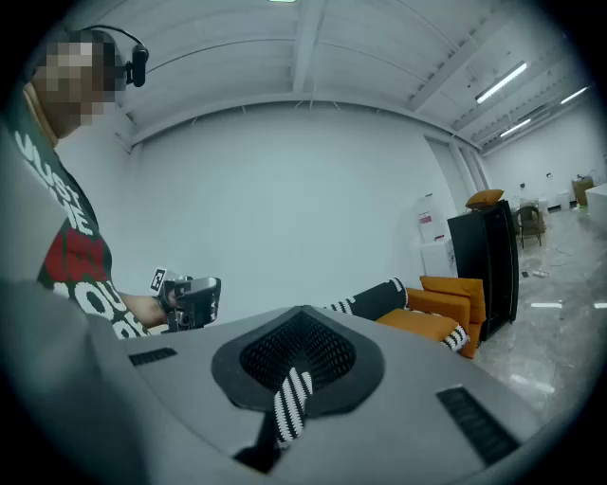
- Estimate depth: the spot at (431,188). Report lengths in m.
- around 1.406 m
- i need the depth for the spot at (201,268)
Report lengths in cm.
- around 91.0 cm
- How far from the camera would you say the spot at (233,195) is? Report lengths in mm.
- around 1025 mm
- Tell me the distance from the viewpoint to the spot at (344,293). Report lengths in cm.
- around 105.4 cm
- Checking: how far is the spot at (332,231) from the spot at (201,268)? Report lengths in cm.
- around 102.8 cm
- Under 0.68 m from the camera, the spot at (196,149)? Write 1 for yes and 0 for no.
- 0
